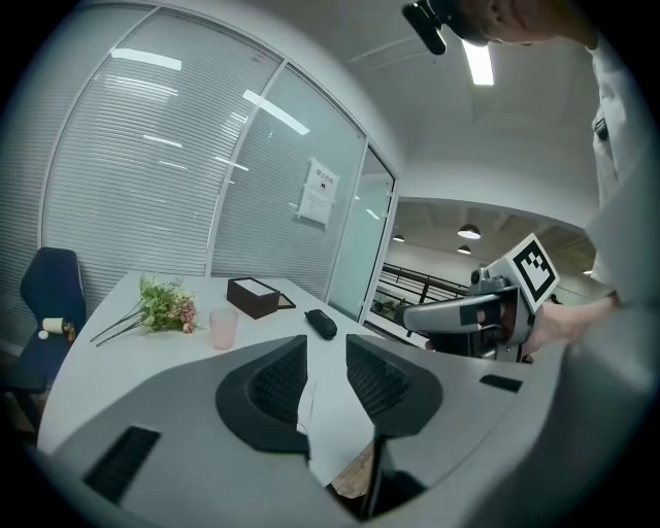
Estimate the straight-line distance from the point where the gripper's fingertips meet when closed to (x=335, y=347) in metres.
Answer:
0.47

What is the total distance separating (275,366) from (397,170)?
2.84 m

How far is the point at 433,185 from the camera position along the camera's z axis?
6.759ft

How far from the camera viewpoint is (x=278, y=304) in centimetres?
69.4

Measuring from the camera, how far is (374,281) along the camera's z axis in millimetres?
2440

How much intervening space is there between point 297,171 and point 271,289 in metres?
0.90

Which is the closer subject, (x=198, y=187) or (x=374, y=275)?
(x=198, y=187)

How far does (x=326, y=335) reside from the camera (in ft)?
1.73

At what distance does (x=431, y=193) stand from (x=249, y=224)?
256.1cm

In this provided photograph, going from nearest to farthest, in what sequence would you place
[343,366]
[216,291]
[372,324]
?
[343,366] < [216,291] < [372,324]

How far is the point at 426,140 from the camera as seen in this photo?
2110mm

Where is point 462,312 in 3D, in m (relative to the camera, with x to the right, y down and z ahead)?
(0.128, 0.050, 0.119)

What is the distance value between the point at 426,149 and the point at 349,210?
2162 mm

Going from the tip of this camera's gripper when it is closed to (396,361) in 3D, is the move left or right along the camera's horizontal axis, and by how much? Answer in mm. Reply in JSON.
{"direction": "right", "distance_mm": 23}

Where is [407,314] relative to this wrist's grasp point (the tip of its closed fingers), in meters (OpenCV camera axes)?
(0.076, 0.003, 0.040)

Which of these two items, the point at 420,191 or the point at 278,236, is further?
the point at 420,191

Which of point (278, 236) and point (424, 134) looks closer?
point (278, 236)

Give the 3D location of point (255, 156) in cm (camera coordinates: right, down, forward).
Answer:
(-46.7, -66.5, 82.4)

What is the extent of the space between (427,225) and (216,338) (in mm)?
4937

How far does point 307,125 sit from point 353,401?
1601 mm

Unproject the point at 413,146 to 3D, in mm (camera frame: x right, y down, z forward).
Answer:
(1545, -2104, 2282)

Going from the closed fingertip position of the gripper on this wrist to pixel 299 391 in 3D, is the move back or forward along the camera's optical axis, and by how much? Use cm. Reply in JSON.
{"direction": "back", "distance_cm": 2.2}

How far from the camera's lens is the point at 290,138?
0.95 metres

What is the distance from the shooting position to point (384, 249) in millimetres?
2426

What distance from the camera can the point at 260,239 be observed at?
3.265 feet

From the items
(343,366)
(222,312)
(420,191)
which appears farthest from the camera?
(420,191)

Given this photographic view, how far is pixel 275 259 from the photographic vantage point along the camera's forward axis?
1.11 meters
